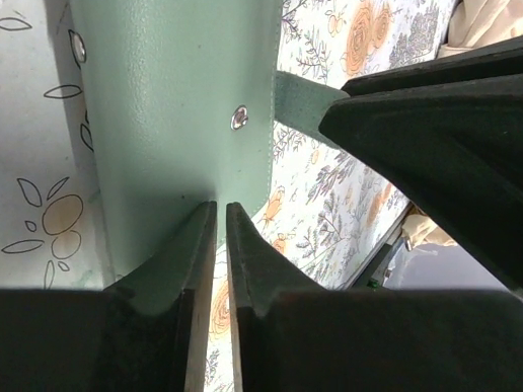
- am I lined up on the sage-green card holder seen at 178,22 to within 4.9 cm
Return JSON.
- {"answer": false}
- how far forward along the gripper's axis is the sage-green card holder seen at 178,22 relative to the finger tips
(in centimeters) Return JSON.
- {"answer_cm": 0.9}
